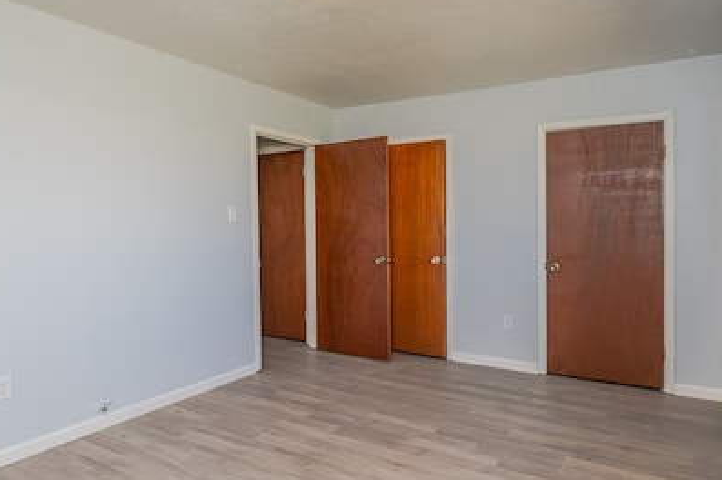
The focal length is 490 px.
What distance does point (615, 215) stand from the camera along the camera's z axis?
11.8 ft

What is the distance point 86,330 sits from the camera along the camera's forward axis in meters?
2.83

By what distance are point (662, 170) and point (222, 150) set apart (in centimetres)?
318

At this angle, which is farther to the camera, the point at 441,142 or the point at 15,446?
the point at 441,142

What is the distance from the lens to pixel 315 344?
4776mm

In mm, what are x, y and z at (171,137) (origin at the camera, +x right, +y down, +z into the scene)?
(-1284, -697, 3328)

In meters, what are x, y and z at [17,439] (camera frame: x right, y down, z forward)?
(-1.78, 1.03, 2.51)

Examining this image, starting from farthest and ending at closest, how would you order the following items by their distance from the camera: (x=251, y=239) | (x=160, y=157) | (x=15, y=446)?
1. (x=251, y=239)
2. (x=160, y=157)
3. (x=15, y=446)

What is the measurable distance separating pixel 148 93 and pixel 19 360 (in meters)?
1.75

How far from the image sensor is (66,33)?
2.74m

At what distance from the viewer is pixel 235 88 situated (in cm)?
380

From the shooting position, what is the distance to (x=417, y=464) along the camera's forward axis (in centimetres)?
243

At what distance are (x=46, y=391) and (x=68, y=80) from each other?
1.72 m

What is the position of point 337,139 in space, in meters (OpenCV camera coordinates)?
(-0.24, -1.01, 4.94)

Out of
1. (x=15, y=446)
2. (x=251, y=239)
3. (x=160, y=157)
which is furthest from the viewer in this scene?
(x=251, y=239)

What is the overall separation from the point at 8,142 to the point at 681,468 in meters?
3.72

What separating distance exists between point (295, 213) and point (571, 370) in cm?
291

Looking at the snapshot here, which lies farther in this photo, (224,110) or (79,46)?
(224,110)

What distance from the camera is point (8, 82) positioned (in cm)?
250

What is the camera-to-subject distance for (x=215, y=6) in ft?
8.33

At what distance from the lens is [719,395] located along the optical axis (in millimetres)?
3309

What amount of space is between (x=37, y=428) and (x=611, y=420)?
3269 millimetres

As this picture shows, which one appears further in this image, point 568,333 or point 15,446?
point 568,333
